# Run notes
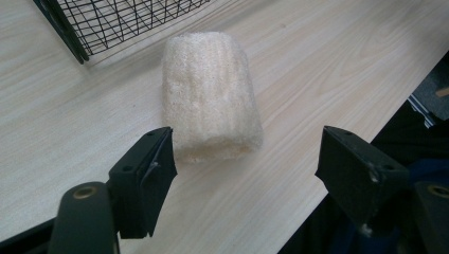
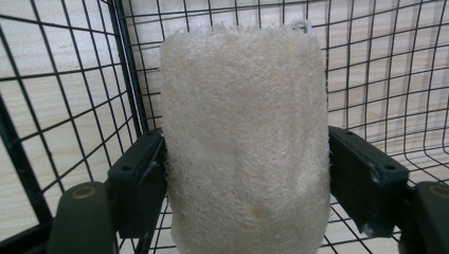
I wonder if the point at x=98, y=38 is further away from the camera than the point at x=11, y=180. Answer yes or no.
no
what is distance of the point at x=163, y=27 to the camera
I'd estimate 11.9 cm.
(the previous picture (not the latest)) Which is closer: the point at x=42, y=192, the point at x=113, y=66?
That would be the point at x=42, y=192.
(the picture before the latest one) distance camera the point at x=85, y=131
Approximately 16.8 cm.
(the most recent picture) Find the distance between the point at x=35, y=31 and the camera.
Somewhere near 11.5 cm.
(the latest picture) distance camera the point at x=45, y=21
11.4 cm, roughly.
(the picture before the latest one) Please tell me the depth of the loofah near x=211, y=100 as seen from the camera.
Roughly 13.1 cm.
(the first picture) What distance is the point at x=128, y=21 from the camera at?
The point at x=128, y=21 sits about 19.8 cm away.
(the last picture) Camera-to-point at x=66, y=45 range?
Looks like 11.9 cm.
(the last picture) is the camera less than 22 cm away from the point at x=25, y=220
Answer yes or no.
yes
